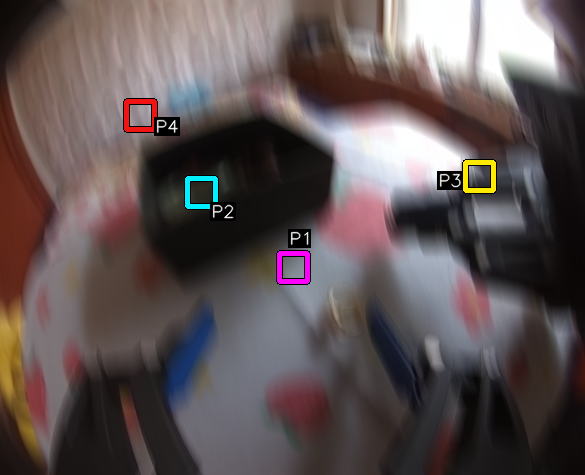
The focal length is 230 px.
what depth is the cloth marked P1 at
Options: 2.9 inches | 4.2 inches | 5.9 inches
5.9 inches
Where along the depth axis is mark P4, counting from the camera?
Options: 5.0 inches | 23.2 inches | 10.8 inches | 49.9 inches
49.9 inches
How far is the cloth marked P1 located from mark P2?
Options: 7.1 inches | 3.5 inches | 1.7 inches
3.5 inches
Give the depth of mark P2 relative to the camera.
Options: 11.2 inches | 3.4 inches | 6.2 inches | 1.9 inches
6.2 inches
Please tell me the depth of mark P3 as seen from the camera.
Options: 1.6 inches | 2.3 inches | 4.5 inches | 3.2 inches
4.5 inches
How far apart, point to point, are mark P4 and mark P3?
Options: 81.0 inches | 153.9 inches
81.0 inches
